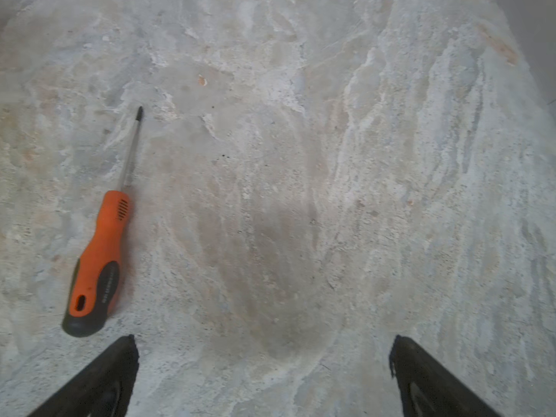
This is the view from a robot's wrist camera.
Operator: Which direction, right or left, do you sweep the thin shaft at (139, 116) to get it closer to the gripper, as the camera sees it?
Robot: right
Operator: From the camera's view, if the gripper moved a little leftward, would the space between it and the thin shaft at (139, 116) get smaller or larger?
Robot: smaller
